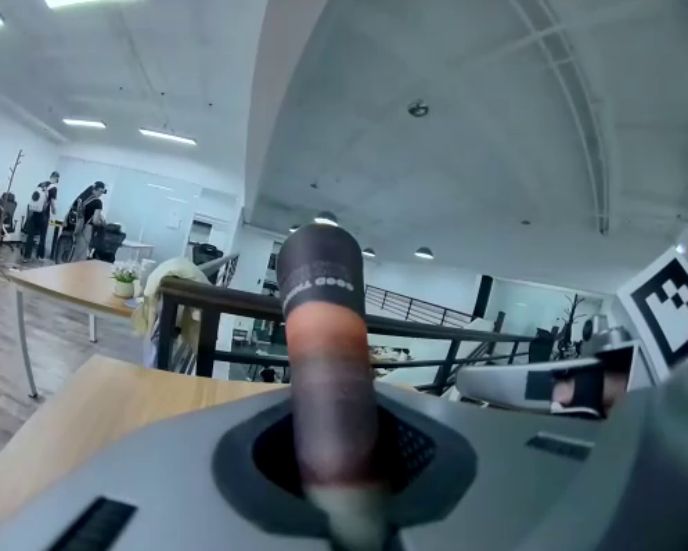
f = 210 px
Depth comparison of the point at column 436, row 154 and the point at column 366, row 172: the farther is the point at column 366, row 172.
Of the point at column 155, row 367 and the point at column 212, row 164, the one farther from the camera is the point at column 212, row 164.
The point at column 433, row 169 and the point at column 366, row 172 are 1.35 meters apart.
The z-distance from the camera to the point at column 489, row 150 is 2.52 meters.
